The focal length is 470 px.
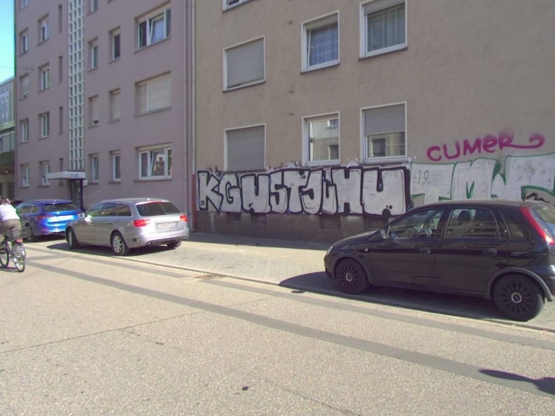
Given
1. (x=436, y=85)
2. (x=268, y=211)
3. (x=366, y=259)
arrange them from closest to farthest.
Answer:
(x=366, y=259) < (x=436, y=85) < (x=268, y=211)

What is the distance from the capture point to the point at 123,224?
41.0ft

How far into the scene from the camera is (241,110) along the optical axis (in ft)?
51.6

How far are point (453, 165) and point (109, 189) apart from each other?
1681 cm

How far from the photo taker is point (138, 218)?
12.4 meters

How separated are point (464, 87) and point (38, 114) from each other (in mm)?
26304

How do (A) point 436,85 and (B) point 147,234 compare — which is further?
(B) point 147,234

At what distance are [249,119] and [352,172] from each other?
4.57 meters

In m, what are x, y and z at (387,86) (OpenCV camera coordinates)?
(2.80, -3.00, 11.74)

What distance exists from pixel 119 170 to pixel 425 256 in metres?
19.5

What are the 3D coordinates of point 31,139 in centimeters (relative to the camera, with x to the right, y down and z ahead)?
(-1498, -411, 2974)

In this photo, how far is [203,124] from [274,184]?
14.0 feet

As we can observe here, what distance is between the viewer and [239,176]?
626 inches

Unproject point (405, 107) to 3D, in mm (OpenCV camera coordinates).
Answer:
(3167, -2420, 11420)

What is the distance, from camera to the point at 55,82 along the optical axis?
27.0m

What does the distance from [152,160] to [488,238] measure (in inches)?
661

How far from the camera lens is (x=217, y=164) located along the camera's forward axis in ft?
54.9

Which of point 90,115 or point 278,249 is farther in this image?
point 90,115

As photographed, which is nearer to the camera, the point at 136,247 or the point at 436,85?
the point at 436,85

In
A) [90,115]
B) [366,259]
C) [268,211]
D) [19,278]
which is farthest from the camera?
[90,115]

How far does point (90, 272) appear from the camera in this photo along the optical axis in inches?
410

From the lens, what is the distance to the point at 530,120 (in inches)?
368

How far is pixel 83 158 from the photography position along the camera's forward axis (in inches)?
979
